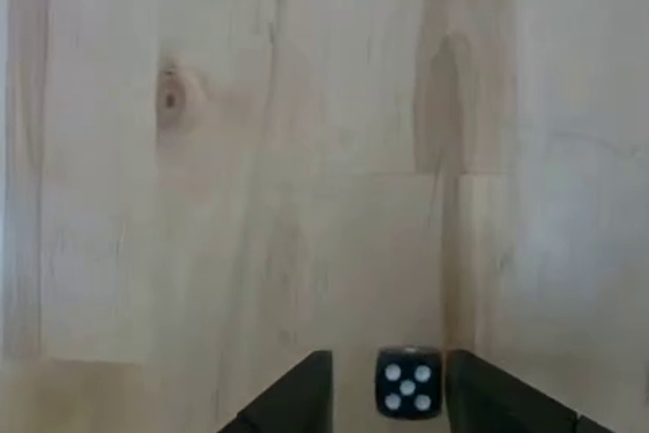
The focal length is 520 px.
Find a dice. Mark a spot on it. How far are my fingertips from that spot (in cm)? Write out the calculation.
Where the fingertips would meet: pixel (392, 369), depth: about 11.0 cm
Dice: pixel (409, 380), depth: about 10.6 cm
Forward = object depth - fingertip depth = 10.6 - 11.0 = -0.4 cm
Right of the fingertips: about 0.3 cm
Down from the fingertips: about 0.2 cm
Straight-line distance = sqrt(forward^2 + right^2 + down^2) = sqrt((-0.4)^2 + 0.3^2 + 0.2^2) = 0.5 cm
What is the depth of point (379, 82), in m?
0.122
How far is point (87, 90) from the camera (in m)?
0.134
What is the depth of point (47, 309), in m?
0.136
